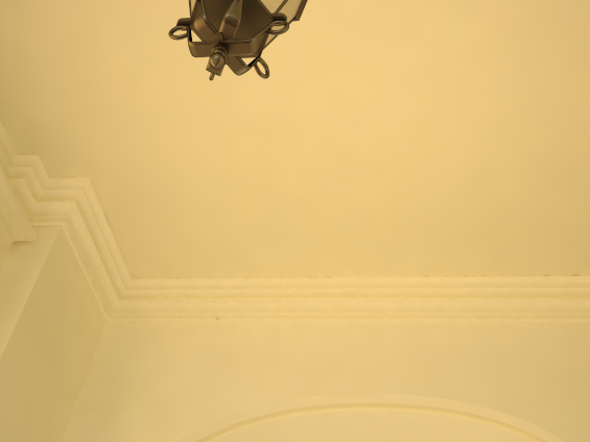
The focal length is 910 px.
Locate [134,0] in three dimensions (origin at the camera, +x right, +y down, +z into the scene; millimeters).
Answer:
(-933, -1263, 5774)

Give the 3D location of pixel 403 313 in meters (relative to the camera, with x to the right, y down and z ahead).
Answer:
(0.81, 0.68, 6.82)

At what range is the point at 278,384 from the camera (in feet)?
21.5

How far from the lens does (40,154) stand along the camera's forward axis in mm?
6672

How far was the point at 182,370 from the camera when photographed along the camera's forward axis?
6807 millimetres

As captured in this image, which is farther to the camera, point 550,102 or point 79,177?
point 79,177

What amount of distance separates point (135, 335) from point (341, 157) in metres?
2.22

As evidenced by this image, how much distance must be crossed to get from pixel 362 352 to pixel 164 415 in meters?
1.51

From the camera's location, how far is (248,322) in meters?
7.08

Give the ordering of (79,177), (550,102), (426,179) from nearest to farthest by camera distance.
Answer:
(550,102), (426,179), (79,177)

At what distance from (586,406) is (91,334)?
3.71 meters

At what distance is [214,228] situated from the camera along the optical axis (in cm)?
687

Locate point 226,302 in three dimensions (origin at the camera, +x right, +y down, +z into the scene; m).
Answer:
(-0.53, 0.63, 7.12)

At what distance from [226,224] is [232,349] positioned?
3.06 ft

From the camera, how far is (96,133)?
6.47m

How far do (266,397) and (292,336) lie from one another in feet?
1.99

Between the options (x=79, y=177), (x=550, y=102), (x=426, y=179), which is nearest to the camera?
(x=550, y=102)

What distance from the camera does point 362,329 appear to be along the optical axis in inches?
269

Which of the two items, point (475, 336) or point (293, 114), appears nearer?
point (293, 114)

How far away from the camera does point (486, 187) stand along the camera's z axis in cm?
624

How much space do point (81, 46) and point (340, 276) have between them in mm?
2410

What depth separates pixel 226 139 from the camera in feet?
20.8

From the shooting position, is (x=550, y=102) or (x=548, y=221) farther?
(x=548, y=221)
